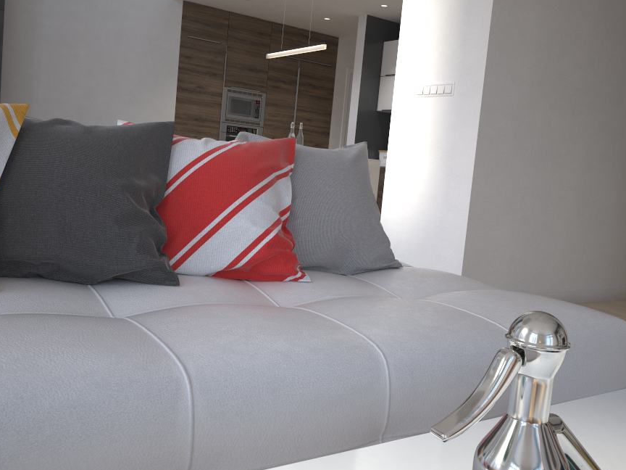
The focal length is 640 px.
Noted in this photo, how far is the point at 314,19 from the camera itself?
7729 mm

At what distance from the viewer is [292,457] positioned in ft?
3.72

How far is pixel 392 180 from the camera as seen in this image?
13.6 ft

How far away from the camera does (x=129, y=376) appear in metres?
1.00

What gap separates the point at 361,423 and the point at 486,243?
269 cm

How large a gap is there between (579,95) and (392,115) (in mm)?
1178

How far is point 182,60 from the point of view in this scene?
7505mm

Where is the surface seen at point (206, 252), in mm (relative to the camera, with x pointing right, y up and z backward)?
(-278, -44, -1679)

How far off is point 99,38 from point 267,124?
2.27 metres

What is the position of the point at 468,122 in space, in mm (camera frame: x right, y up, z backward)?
(879, 633, -3614)

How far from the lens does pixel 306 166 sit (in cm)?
200

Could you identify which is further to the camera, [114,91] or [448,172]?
[114,91]

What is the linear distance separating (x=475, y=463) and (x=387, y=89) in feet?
24.2

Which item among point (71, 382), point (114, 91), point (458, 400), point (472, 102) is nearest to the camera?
point (71, 382)

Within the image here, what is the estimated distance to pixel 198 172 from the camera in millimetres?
1729

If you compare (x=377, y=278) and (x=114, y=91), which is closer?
(x=377, y=278)

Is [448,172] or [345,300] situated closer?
[345,300]

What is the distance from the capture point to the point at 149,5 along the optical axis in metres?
7.20

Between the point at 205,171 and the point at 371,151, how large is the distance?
595cm

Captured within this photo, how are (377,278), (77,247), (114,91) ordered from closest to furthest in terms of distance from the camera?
1. (77,247)
2. (377,278)
3. (114,91)

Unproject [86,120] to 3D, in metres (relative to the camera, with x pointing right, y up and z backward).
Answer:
(-2.46, 1.25, -7.00)

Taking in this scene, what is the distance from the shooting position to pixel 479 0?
3.56 metres

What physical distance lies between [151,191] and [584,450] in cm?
149
